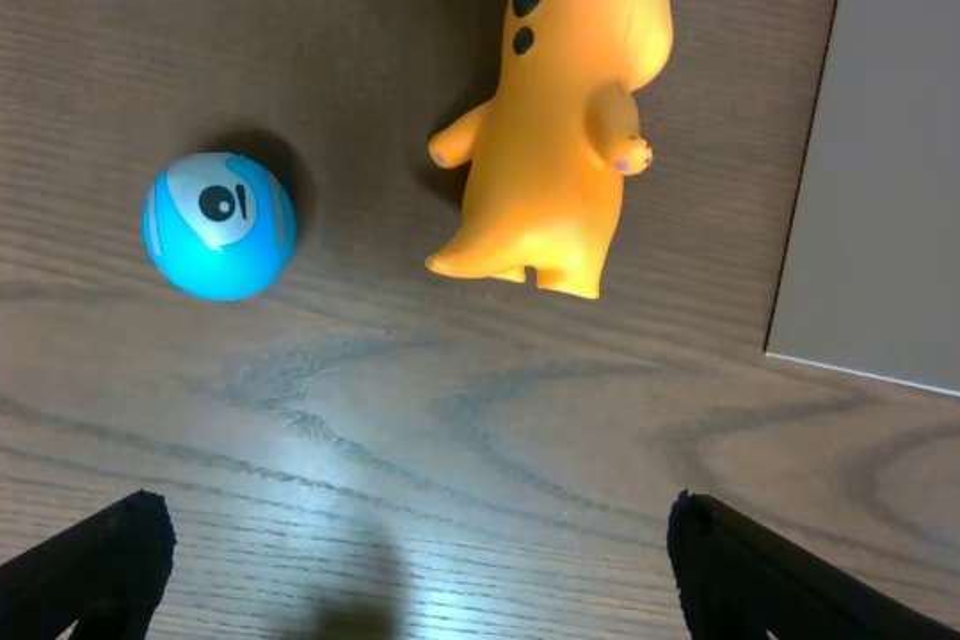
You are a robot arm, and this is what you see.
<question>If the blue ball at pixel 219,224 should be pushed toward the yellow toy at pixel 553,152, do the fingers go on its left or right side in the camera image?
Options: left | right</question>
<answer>left</answer>
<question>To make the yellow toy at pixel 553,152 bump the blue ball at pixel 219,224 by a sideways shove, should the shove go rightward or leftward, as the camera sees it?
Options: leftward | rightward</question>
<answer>leftward</answer>
